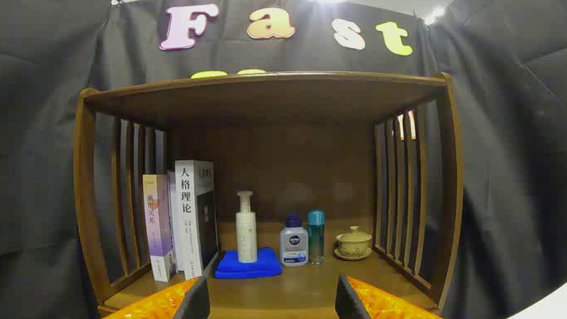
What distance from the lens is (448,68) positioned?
4.013 ft

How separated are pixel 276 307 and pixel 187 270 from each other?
0.19 metres

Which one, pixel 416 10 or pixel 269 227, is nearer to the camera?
pixel 269 227

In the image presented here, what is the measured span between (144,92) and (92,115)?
113 millimetres

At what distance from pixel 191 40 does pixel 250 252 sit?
109.9 cm

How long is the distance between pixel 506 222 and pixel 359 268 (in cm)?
73.9

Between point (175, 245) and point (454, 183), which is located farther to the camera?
point (175, 245)

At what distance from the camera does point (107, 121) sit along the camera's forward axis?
0.89m

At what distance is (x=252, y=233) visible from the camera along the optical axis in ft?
1.82

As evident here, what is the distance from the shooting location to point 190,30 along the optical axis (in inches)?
44.05

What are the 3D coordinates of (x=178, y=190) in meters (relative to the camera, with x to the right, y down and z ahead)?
(-0.188, 0.062, 0.455)

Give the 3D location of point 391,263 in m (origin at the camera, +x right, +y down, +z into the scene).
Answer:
(0.234, 0.253, 0.511)

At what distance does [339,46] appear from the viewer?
1190 millimetres

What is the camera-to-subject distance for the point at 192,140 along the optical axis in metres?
0.67

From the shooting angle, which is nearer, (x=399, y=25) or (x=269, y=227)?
(x=269, y=227)

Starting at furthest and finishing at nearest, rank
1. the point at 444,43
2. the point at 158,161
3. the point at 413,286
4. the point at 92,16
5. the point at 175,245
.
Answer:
1. the point at 444,43
2. the point at 92,16
3. the point at 158,161
4. the point at 175,245
5. the point at 413,286

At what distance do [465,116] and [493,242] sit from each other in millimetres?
675

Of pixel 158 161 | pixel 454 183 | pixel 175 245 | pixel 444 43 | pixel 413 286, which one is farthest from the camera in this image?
pixel 444 43

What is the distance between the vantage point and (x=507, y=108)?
84.5 centimetres

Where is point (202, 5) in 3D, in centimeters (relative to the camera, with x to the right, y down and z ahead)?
(-41.8, -93.4, 115.4)

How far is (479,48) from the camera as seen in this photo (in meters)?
0.98

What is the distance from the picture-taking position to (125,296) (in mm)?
347

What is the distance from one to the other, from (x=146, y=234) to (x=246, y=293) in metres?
0.24
